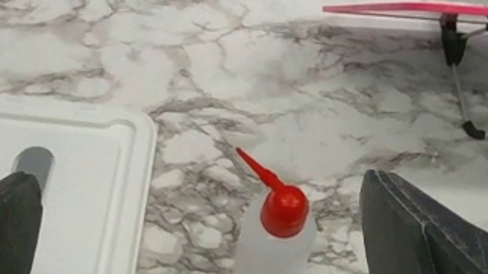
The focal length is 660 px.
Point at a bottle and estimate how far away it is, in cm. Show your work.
Position in the image: (276, 224)
Opposite edges: (239, 224), (313, 226)
Size in the image = sqrt((313 - 239)^2 + (226 - 224)^2) = 74 px
Real size: about 5.7 cm
Distance from the camera = focal length * real size / size in the image = 660 * 5.7 / 74 = 50.8 cm
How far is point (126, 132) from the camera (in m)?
0.65
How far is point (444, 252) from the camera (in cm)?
9.6
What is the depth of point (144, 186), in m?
0.61
